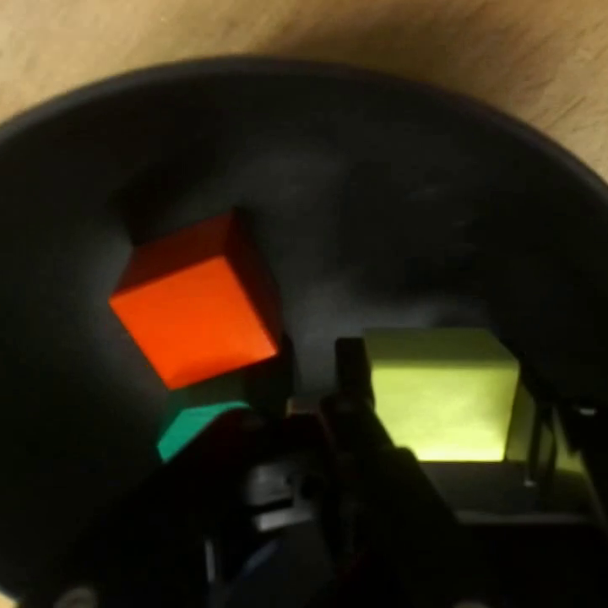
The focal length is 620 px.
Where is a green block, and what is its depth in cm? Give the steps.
Pixel: (442, 370)
Opposite edges: (441, 328), (441, 460)
Size in pixels = 460 - 328 = 132 px
Actual size ≈ 3.3 cm
Depth = focal length × actual size / size in pixels = 620 × 3.3 / 132 = 15.5 cm
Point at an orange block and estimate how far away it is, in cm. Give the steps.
Pixel: (195, 298)
Opposite edges: (128, 331), (270, 276)
Size in pixels = √((270 - 128)² + (331 - 276)²) = 152 px
Actual size ≈ 4.1 cm
Depth = focal length × actual size / size in pixels = 620 × 4.1 / 152 = 16.7 cm
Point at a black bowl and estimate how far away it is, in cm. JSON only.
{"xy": [435, 222], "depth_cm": 17.1}
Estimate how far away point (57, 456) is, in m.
0.181
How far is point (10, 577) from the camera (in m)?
0.167
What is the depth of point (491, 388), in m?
0.145
